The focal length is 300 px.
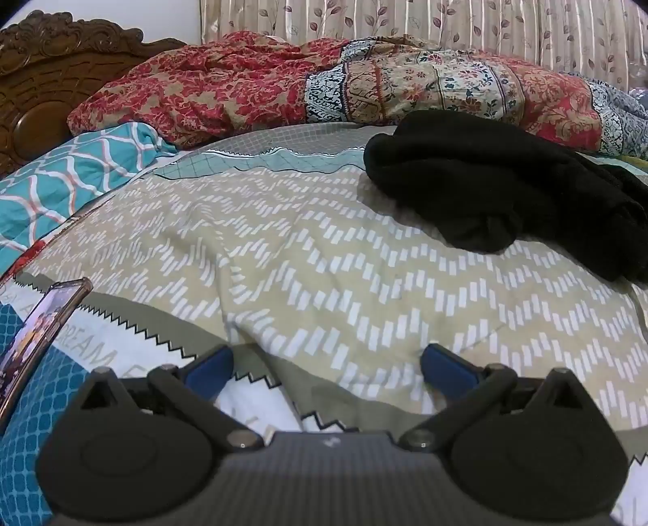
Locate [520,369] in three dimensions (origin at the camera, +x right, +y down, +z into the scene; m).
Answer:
(0.091, 0.044, 0.120)

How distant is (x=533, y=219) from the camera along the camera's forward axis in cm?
19.6

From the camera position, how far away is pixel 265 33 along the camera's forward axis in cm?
93.1

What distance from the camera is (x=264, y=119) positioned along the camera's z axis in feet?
1.730

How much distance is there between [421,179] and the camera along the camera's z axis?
20.4cm

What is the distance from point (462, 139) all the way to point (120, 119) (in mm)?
741

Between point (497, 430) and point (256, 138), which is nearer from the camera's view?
point (497, 430)

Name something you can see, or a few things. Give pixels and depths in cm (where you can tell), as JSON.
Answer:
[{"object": "zigzag bedcover", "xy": [324, 259], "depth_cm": 18.0}, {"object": "carved wooden headboard", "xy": [44, 84]}]

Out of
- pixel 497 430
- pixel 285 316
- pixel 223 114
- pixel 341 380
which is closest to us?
pixel 497 430

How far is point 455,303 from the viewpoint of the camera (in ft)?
0.517

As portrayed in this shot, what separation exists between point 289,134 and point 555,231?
0.438 m

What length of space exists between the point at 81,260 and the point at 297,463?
31.0 cm

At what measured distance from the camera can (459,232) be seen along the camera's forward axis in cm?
19.8

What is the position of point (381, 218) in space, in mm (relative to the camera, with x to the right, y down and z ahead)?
(39, -47, 231)

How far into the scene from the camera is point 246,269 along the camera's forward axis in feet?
0.579

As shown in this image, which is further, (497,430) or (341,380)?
(341,380)

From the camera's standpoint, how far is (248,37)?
76.1cm

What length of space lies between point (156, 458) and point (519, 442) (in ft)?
0.254
